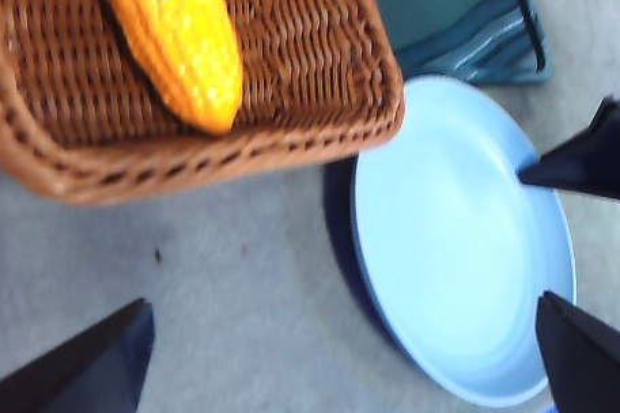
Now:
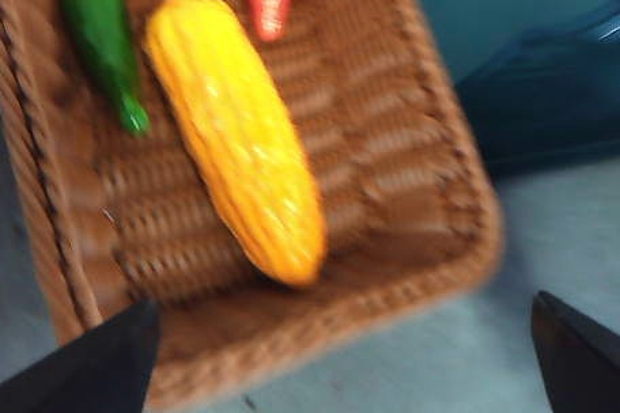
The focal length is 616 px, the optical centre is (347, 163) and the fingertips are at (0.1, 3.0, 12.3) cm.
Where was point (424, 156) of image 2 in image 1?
[338, 34]
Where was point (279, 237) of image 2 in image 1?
[202, 75]
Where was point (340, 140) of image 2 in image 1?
[255, 20]
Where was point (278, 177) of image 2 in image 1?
[202, 15]
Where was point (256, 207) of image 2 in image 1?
[178, 43]
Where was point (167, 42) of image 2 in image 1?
out of view
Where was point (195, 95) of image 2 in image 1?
out of view
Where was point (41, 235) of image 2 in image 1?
out of view
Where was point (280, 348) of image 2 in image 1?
[207, 164]
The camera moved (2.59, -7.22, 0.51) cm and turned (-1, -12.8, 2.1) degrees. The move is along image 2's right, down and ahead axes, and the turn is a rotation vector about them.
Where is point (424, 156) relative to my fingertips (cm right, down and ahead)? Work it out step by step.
Match in image 1: (338, 34)
Lens distortion: small
Corrected for the turn = (338, 34) rotated by (1, 12.8, -2.1) degrees = (473, 18)
Disparity in y = 18 - 156 = -138 px
Pixels from centre = 18 - 163 = -145 px
Depth = (focal length · move down - pixels from centre · move ahead) / disparity = (616 · (-7.22) - (-145) · 0.51) / (-138) = (-4447.52 - (-73.95)) / (-138) = -4373.57 / (-138) = 31.7 cm
Right of the camera = (x - centre x) · depth / focal length = (424 - 347) · 31.7 / 616 = 4.0 cm
Down from the camera = (y - centre y) · depth / focal length = (156 - 163) · 31.7 / 616 = -0.4 cm
Offset = (right, down, depth) - fingertips = (4.0, -0.4, 31.7) - (0.1, 3.0, 12.3) = (3.9, -3.4, 19.4) cm
If I closed now, would that point be between the fingertips? no
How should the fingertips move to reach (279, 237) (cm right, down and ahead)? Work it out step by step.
Match in image 1: (202, 75)
Lens distortion: small
Corrected for the turn = (202, 75) rotated by (1, 12.8, -2.1) degrees = (339, 69)
Disparity in y = 69 - 237 = -168 px
Pixels from centre = 69 - 163 = -94 px
Depth = (focal length · move down - pixels from centre · move ahead) / disparity = (616 · (-7.22) - (-94) · 0.51) / (-168) = (-4447.52 - (-47.94)) / (-168) = -4399.58 / (-168) = 26.2 cm
Right of the camera = (x - centre x) · depth / focal length = (279 - 347) · 26.2 / 616 = -2.9 cm
Down from the camera = (y - centre y) · depth / focal length = (237 - 163) · 26.2 / 616 = 3.1 cm
Offset = (right, down, depth) - fingertips = (-2.9, 3.1, 26.2) - (0.1, 3.0, 12.3) = (-3.0, 0.1, 13.9) cm
If I closed now, would that point be between the fingertips? no
